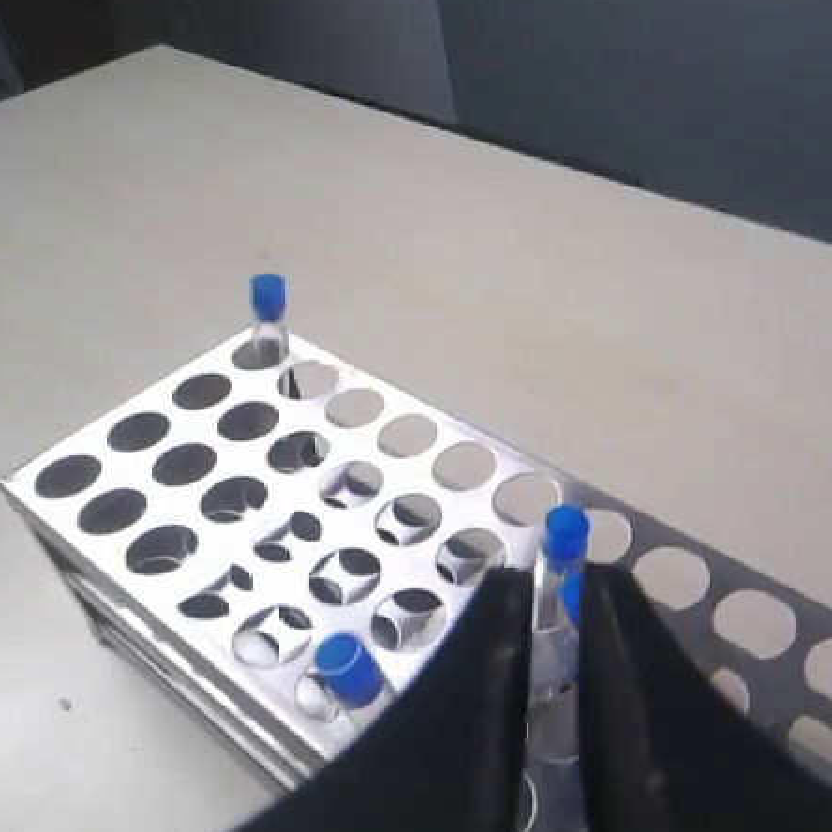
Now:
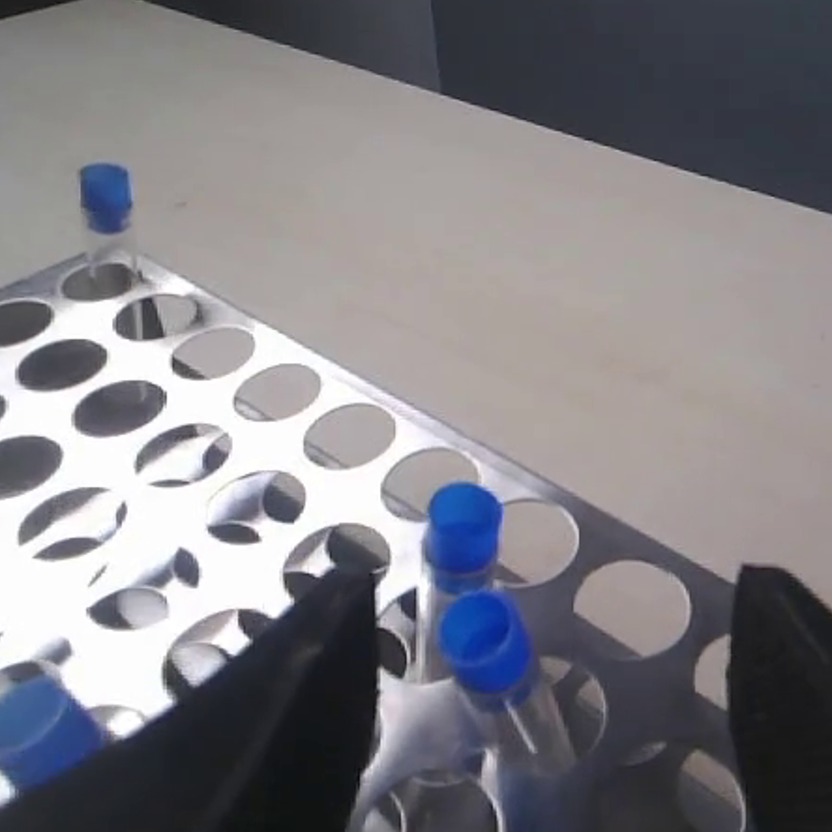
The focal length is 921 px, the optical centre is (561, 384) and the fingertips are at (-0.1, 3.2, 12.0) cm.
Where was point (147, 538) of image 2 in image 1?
[340, 545]
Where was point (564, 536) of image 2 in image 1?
[621, 532]
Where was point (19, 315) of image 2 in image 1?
[207, 384]
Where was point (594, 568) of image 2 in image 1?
[644, 553]
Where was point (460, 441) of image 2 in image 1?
[542, 467]
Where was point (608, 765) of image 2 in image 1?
[649, 661]
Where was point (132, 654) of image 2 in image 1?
[351, 621]
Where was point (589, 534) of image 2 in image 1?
[640, 532]
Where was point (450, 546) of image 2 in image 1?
[558, 545]
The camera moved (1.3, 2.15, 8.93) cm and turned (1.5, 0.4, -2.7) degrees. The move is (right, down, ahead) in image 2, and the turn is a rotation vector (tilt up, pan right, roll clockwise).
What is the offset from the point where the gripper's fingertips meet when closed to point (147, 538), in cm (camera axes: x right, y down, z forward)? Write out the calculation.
In image 1: (340, 545)
Lens distortion: small
With the camera's turn undone = (340, 545) rotated by (-1.5, -0.4, 2.7) degrees = (324, 559)
Parallax in x = 324 - 147 = 177 px
Pixels from centre = 324 - 561 = -237 px
Depth = (focal length * move right - pixels from centre * move ahead) / parallax = (921 * 1.3 - (-237) * 8.93) / 177 = (1197.3 - (-2116.41)) / 177 = 3313.71 / 177 = 18.7 cm
Right of the camera = (x - centre x) * depth / focal length = (147 - 561) * 18.7 / 921 = -8.4 cm
Down from the camera = (y - centre y) * depth / focal length = (538 - 384) * 18.7 / 921 = 3.1 cm
Offset = (right, down, depth) - fingertips = (-8.4, 3.1, 18.7) - (-0.1, 3.2, 12.0) = (-8.3, -0.1, 6.7) cm
Is that point where the fingertips would close? no
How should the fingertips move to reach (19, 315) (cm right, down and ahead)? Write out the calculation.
In image 1: (207, 384)
Lens distortion: small
With the camera's turn undone = (207, 384) rotated by (-1.5, -0.4, 2.7) degrees = (199, 391)
Parallax in x = 199 - 19 = 180 px
Pixels from centre = 199 - 561 = -362 px
Depth = (focal length * move right - pixels from centre * move ahead) / parallax = (921 * 1.3 - (-362) * 8.93) / 180 = (1197.3 - (-3232.66)) / 180 = 4429.96 / 180 = 24.6 cm
Right of the camera ≈ -14.3 cm
Down from the camera ≈ -1.8 cm
Offset = (right, down, depth) - fingertips = (-14.3, -1.8, 24.6) - (-0.1, 3.2, 12.0) = (-14.2, -5.0, 12.6) cm
Is that point where the fingertips would close? no
